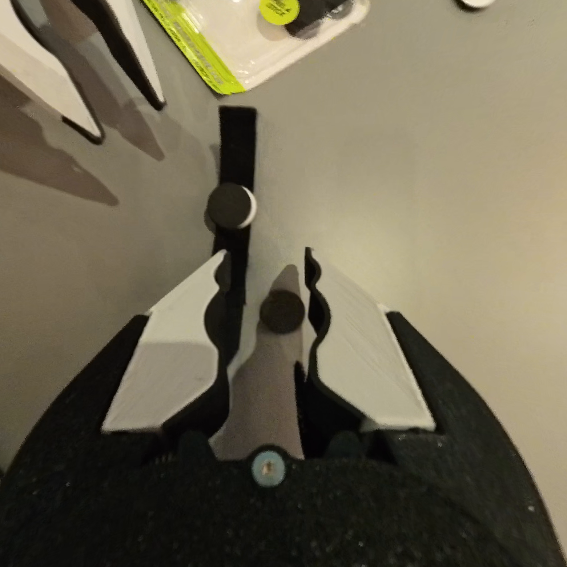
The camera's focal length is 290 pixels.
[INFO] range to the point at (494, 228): 18.6 centimeters
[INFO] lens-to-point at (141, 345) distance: 8.0 centimeters
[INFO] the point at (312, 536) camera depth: 4.4 centimeters
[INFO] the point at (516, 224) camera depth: 18.7 centimeters
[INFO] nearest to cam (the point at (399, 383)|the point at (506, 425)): The point at (399, 383)
